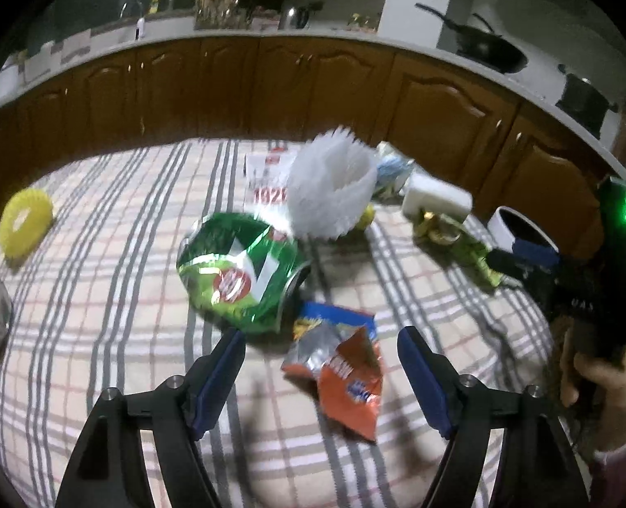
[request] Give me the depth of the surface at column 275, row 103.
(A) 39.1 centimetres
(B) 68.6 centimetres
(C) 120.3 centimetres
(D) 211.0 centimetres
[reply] (C) 120.3 centimetres
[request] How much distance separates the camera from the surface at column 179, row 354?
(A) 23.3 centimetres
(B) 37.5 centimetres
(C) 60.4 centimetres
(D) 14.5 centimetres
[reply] (D) 14.5 centimetres
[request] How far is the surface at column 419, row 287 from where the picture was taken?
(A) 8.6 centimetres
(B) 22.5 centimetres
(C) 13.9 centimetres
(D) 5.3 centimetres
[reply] (B) 22.5 centimetres
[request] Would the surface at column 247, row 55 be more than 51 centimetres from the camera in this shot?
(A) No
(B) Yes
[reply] (B) Yes
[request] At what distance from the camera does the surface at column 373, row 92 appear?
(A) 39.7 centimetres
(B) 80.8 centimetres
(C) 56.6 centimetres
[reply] (B) 80.8 centimetres
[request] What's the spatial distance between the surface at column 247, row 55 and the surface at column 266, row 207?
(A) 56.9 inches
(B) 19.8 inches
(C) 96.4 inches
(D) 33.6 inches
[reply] (A) 56.9 inches
